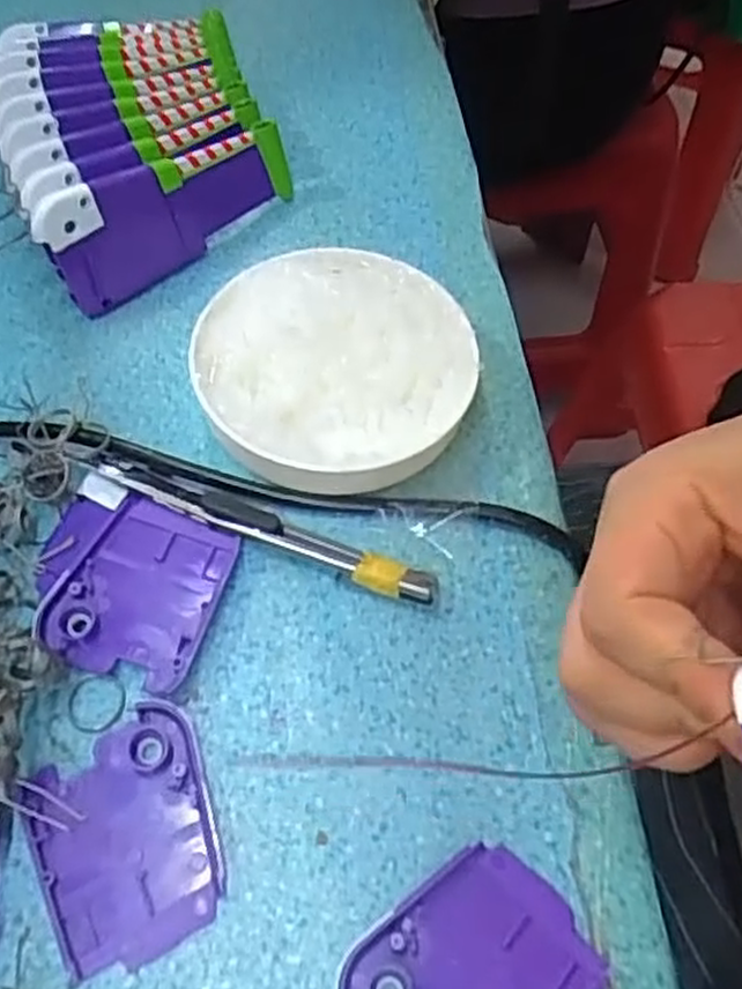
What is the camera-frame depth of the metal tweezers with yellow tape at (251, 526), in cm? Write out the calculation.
Edges: (101, 462), (437, 599)
Physical size across the line of sight ≈ 12.8 cm
Size in pixels = √((437 - 101)² + (599 - 462)²) = 363 px
Focal length ≈ 850 px
Distance = focal length × physical size / size in pixels = 850 × 12.8 / 363 = 30.0 cm
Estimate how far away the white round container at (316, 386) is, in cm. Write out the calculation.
Edges: (187, 367), (481, 367)
Physical size across the line of sight ≈ 11.5 cm
Size in pixels = 481 - 187 = 294 px
Distance = focal length × physical size / size in pixels = 850 × 11.5 / 294 = 33.2 cm
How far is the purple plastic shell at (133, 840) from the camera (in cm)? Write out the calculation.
Edges: (98, 737), (159, 956)
Physical size across the line of sight ≈ 6.7 cm
Size in pixels = √((159 - 98)² + (956 - 737)²) = 227 px
Distance = focal length × physical size / size in pixels = 850 × 6.7 / 227 = 25.1 cm
